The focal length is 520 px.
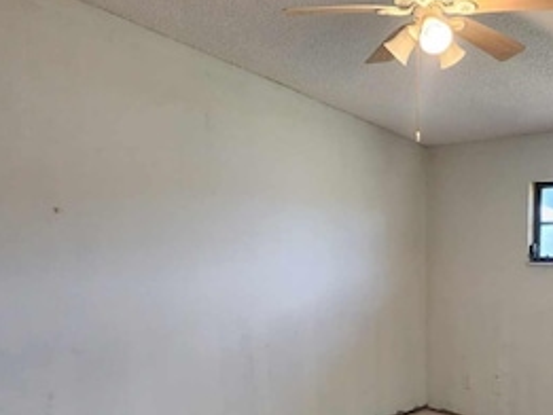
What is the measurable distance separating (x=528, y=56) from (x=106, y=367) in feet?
9.01

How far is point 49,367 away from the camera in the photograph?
292 cm

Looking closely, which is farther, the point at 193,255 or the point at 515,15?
the point at 193,255

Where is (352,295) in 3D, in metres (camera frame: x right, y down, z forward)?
(0.61, 0.69, 4.03)

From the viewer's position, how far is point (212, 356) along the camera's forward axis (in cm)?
338

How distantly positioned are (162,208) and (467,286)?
2385 mm

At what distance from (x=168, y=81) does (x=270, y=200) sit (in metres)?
0.88

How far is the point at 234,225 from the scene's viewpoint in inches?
139

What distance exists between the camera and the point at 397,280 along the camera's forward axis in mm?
4295

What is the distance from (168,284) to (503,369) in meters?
2.52

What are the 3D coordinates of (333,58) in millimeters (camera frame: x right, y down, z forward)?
(371, -819, 3176)

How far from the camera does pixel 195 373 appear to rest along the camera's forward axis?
3.31 m

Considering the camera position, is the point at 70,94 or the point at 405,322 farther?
the point at 405,322

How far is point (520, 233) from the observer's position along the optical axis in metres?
3.72

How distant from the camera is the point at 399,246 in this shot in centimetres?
433

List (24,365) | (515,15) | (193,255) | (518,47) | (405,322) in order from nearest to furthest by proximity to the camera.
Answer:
(518,47)
(515,15)
(24,365)
(193,255)
(405,322)

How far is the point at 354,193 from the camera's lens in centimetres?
409

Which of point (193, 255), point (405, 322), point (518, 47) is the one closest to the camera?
point (518, 47)

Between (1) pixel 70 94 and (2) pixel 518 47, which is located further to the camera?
(1) pixel 70 94

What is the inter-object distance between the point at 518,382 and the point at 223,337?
87.1 inches

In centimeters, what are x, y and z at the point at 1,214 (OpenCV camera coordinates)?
(-118, 8, 289)

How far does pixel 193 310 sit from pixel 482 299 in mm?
2203

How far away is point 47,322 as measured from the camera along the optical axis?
2946mm
